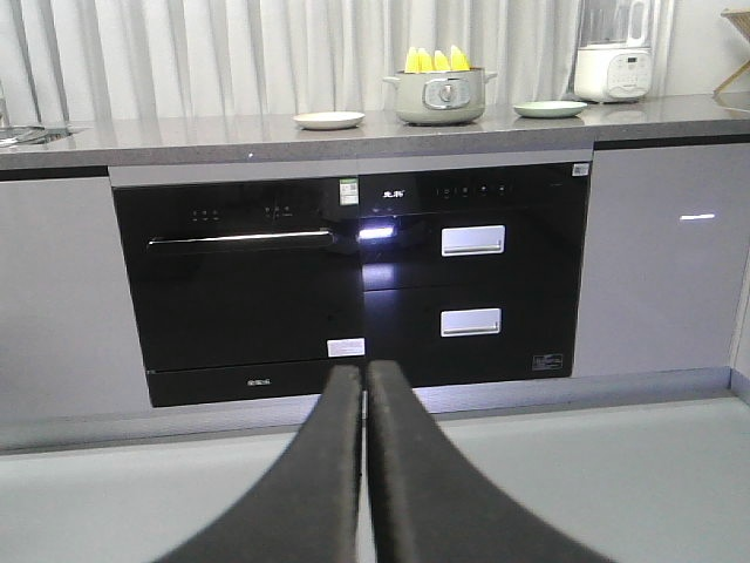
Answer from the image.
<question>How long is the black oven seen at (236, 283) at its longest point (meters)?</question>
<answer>1.176 meters</answer>
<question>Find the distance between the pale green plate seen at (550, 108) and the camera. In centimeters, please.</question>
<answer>157.5 centimeters</answer>
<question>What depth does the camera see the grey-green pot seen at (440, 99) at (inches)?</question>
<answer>58.0 inches</answer>
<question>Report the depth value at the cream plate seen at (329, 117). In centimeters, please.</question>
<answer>166.5 centimeters</answer>
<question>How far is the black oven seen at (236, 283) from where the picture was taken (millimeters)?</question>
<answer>1498 millimeters</answer>
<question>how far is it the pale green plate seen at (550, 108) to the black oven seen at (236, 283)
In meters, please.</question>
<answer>0.958 meters</answer>
